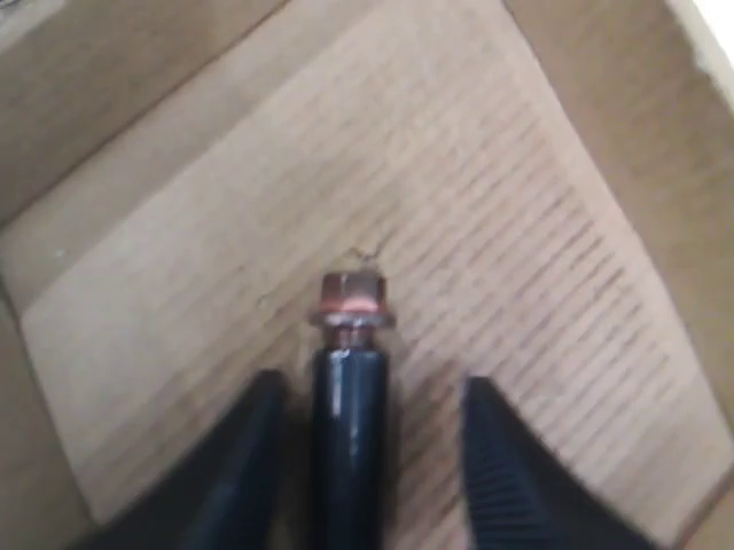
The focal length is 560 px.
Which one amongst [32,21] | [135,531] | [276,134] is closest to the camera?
[135,531]

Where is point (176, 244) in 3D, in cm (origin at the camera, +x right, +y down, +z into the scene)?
(-4.1, -0.1, 12.1)

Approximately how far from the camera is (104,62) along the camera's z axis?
0.107 m

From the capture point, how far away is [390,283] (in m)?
0.125

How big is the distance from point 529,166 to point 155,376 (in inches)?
3.77

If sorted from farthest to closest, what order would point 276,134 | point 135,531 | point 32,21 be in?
point 276,134
point 32,21
point 135,531

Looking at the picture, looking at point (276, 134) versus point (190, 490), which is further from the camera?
point (276, 134)

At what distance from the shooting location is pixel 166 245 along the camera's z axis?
0.395 feet

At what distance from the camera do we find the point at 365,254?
4.97 inches

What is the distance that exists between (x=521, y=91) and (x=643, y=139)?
31 millimetres

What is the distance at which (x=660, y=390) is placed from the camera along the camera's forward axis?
0.132 metres

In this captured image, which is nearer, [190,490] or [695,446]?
[190,490]

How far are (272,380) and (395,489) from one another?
39 mm

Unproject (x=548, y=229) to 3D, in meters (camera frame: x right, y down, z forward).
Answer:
(0.043, -0.005, 0.134)

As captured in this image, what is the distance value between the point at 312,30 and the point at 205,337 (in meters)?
0.073

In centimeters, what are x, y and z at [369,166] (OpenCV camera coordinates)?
(0.0, -1.9, 12.9)

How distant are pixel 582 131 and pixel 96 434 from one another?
12.6 cm

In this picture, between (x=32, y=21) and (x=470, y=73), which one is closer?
(x=32, y=21)

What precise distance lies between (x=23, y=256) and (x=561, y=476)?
0.352ft

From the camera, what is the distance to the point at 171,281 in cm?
12.0

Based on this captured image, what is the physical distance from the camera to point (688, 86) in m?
0.106

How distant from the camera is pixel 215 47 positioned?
125 mm

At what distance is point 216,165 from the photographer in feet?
0.407
